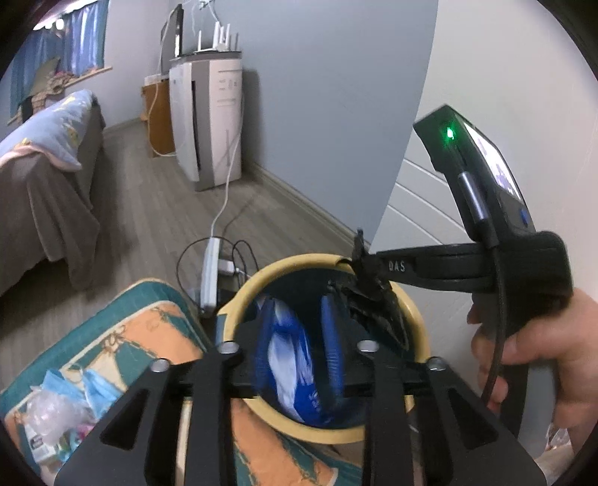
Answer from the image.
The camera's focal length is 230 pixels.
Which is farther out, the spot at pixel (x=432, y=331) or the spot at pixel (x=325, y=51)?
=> the spot at pixel (x=325, y=51)
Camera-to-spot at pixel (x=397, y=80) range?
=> 0.393 m
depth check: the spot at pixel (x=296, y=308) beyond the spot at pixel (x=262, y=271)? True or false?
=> true
